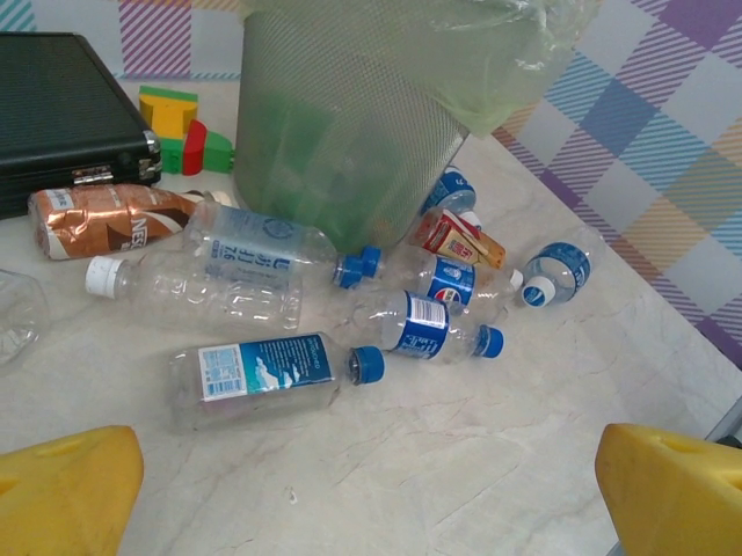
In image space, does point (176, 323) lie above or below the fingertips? Above.
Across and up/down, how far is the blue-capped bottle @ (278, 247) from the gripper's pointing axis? Left by 7.4 centimetres, down by 7.6 centimetres.
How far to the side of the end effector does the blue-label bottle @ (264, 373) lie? Left by 7.0 centimetres.
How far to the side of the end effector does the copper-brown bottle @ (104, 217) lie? Left by 20.9 centimetres.
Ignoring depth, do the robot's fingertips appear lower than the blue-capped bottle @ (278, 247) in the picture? Yes.
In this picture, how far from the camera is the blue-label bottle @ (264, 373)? 31.8 centimetres.
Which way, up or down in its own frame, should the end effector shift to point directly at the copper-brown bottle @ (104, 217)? Down.
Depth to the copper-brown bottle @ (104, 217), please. 36.3 centimetres.
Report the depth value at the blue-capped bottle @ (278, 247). 39.7 centimetres.
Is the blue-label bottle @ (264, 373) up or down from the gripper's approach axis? Down.
